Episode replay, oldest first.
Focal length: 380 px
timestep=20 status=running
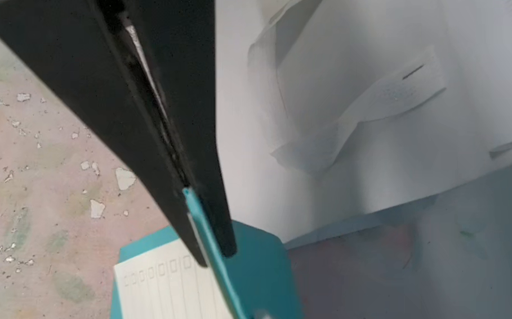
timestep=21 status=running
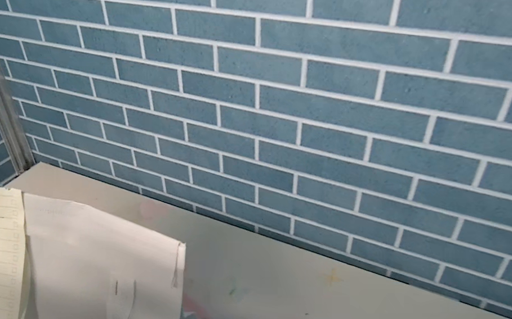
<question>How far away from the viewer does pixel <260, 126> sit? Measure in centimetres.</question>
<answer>56.4 centimetres</answer>
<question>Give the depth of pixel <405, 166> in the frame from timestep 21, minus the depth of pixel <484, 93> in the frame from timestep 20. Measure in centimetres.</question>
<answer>33.6 centimetres</answer>
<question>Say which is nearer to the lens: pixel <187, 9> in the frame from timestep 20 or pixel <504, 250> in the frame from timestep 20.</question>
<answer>Pixel <187, 9> in the frame from timestep 20</answer>
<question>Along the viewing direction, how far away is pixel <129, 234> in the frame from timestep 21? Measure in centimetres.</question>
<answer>30.3 centimetres</answer>
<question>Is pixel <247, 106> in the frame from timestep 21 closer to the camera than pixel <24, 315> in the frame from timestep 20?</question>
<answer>No</answer>
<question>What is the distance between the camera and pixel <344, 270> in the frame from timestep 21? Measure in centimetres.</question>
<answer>60.2 centimetres</answer>
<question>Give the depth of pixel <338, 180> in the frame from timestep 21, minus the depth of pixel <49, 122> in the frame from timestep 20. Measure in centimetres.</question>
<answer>21.8 centimetres</answer>
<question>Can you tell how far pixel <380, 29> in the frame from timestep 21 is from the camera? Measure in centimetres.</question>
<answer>43.6 centimetres</answer>
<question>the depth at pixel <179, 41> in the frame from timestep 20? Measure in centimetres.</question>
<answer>7.6 centimetres</answer>
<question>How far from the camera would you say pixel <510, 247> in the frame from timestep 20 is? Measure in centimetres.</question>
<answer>42.4 centimetres</answer>
